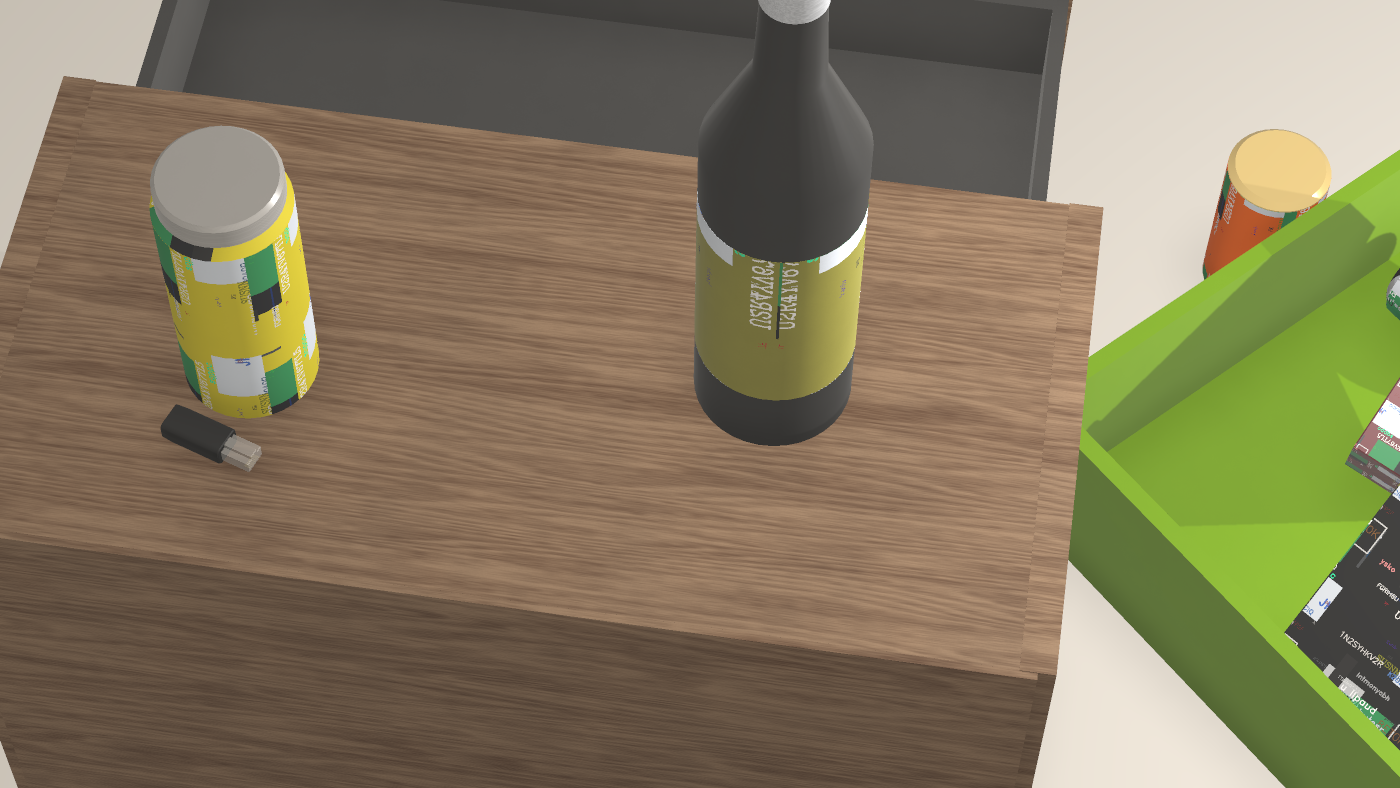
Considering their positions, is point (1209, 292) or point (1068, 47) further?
point (1068, 47)

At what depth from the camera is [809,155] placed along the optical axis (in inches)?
53.52

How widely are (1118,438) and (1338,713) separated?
11.50 inches

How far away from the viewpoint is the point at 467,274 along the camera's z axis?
5.189 feet

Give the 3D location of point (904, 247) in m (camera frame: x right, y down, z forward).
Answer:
(0.101, -0.072, 1.594)

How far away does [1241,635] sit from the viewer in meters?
1.891

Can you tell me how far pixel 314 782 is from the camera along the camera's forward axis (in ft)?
5.471

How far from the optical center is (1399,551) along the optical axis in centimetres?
194.5

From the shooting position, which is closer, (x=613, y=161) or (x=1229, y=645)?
(x=613, y=161)

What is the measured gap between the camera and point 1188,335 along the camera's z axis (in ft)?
6.638

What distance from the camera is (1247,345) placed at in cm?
210.4

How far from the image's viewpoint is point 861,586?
1.488 metres

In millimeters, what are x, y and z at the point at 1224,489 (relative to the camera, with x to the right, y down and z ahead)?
(335, 61, 2061)

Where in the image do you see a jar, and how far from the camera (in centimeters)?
[234, 271], 142.8 centimeters

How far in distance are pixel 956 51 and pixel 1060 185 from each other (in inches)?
17.77

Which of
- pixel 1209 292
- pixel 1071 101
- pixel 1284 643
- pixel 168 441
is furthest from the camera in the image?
pixel 1071 101

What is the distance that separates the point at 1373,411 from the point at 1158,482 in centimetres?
15.4

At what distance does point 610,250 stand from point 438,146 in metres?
0.108
